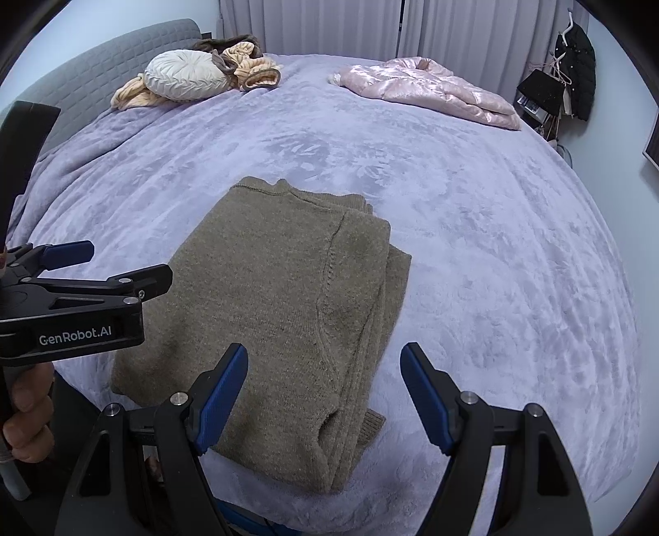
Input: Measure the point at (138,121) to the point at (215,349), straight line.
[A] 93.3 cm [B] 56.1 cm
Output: [A] 93.3 cm
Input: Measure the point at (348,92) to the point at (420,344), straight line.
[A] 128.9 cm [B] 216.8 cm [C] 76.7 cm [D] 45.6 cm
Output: [C] 76.7 cm
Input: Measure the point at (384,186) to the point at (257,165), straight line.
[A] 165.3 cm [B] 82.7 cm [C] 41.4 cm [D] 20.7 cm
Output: [D] 20.7 cm
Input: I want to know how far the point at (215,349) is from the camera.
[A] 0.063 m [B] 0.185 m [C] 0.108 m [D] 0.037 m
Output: [B] 0.185 m
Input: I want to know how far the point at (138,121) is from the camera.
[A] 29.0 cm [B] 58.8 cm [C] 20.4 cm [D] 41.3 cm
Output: [B] 58.8 cm
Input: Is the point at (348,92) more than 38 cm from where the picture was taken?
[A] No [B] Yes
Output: [B] Yes
